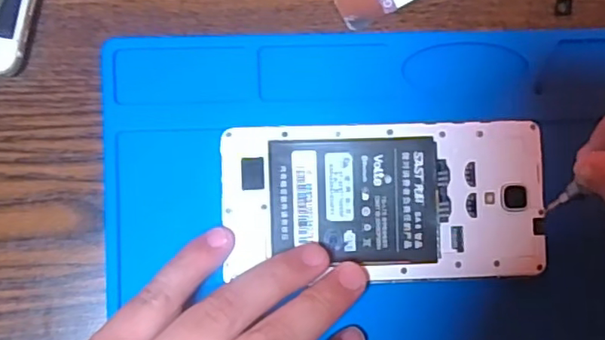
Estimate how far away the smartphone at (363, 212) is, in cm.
25.6
